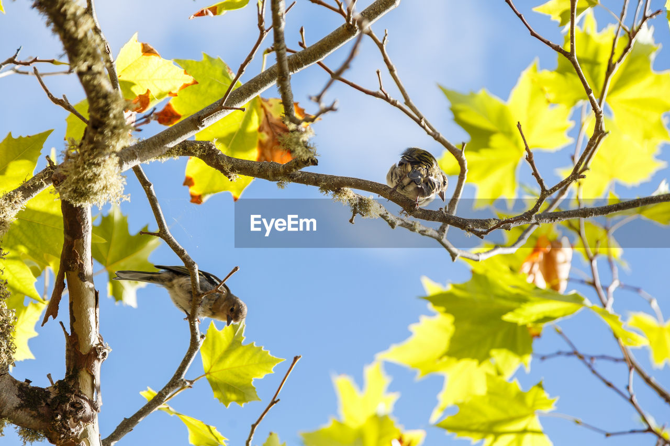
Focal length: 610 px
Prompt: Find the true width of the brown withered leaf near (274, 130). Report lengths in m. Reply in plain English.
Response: The breadth of the brown withered leaf near (274, 130) is about 0.068 metres.

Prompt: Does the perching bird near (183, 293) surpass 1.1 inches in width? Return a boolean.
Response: True

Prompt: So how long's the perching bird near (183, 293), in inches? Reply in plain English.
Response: The length of the perching bird near (183, 293) is about 5.7 inches.

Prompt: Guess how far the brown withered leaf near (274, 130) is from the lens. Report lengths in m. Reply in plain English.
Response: From the lens, the brown withered leaf near (274, 130) is about 0.665 metres away.

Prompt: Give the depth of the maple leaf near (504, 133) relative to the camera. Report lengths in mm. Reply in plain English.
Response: The maple leaf near (504, 133) lies at roughly 693 millimetres from the camera.

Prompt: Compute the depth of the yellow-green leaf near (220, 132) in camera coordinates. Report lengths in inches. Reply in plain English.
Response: The estimated depth of the yellow-green leaf near (220, 132) from the camera is 25.5 inches.

